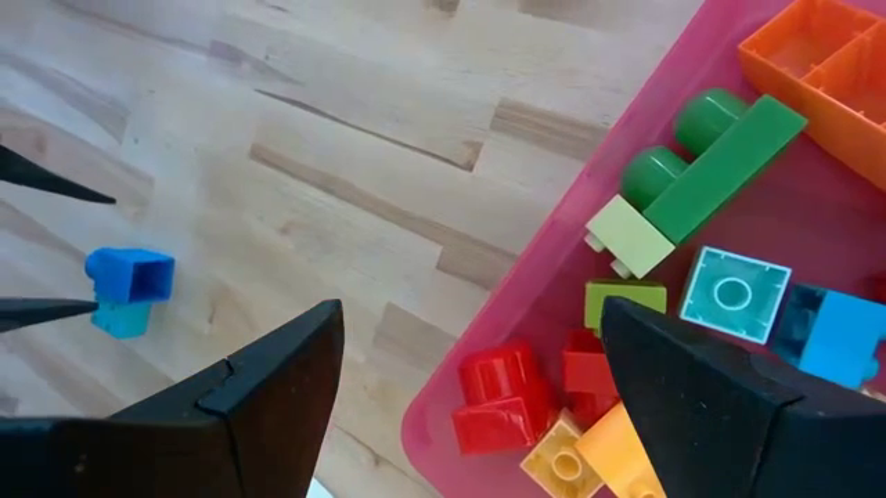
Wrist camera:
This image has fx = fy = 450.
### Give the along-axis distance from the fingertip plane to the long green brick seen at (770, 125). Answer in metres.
Still 0.079 metres.

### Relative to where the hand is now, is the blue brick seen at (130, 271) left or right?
My answer: left.

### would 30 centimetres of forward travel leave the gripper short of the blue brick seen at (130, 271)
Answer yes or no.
No

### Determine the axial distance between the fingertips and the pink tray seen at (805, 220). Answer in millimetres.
Something like 88 millimetres.

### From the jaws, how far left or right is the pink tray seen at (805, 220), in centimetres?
I'd say 14.5 centimetres to the right.

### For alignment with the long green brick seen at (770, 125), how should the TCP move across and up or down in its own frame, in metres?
It's 0.114 metres to the right and 0.040 metres up in the gripper's frame.

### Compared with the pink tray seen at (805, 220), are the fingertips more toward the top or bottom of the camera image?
The fingertips are closer to the bottom edge than the pink tray seen at (805, 220).

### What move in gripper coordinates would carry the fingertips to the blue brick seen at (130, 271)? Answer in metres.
Measured from the fingertips in the gripper frame, the blue brick seen at (130, 271) lies 0.224 metres to the left, 0.068 metres down and 0.185 metres forward.

